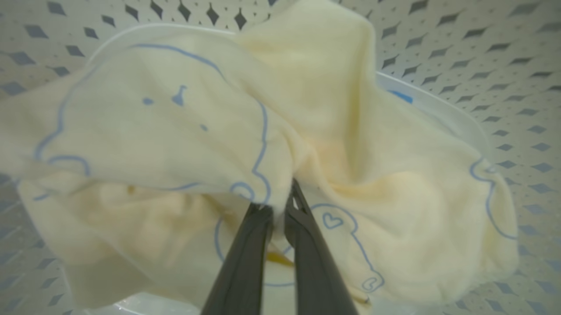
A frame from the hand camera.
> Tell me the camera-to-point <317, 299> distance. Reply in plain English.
Looking through the camera, point <317, 299> is about 2.6 in away.
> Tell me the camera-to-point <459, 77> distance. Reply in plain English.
Looking through the camera, point <459, 77> is about 3.6 in away.
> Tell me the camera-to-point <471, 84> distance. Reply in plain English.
Looking through the camera, point <471, 84> is about 3.6 in away.
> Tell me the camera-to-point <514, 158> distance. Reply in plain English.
Looking through the camera, point <514, 158> is about 4.1 in away.
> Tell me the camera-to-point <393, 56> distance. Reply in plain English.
Looking through the camera, point <393, 56> is about 3.8 in away.
